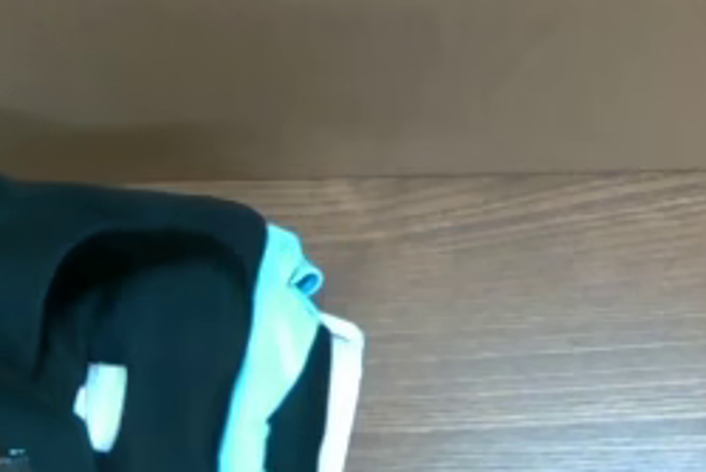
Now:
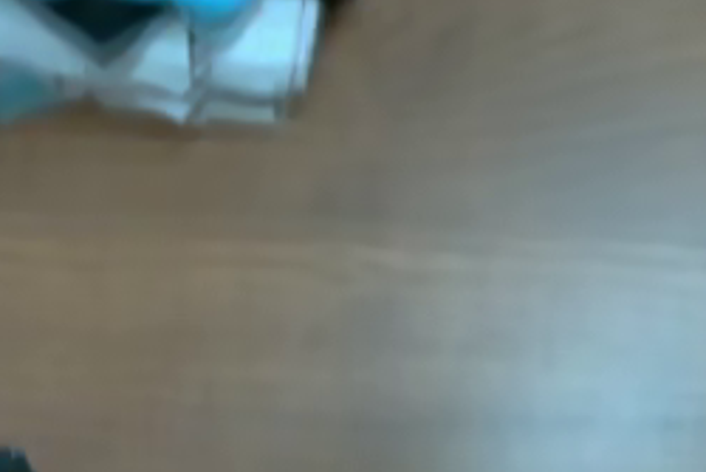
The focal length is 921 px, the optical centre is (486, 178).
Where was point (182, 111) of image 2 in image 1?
out of view
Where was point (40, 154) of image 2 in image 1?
out of view
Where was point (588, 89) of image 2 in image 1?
out of view
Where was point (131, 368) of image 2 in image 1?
out of view
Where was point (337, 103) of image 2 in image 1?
out of view
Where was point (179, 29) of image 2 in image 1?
out of view
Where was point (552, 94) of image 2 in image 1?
out of view
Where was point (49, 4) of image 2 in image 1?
out of view
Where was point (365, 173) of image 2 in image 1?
out of view
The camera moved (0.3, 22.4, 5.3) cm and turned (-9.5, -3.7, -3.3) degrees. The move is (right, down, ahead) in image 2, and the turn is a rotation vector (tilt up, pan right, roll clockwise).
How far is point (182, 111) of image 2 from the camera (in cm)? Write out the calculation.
Match in image 1: out of view, so can't triangulate
Depth by eye ~ 38.5 cm
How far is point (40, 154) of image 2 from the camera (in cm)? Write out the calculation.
Match in image 1: out of view, so can't triangulate
Depth by eye ~ 41.9 cm
